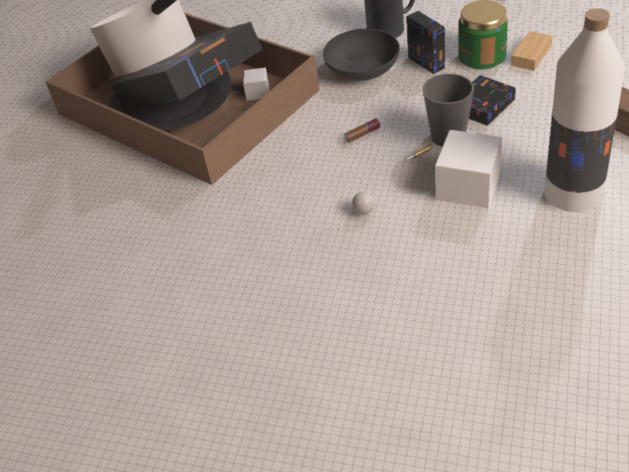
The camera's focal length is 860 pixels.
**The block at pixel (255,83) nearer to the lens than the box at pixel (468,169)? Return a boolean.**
False

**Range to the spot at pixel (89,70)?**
About 5.4 ft.

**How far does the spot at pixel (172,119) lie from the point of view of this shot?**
About 5.1 ft.

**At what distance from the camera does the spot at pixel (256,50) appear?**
About 5.0 ft.

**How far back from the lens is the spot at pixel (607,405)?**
About 3.5 ft.

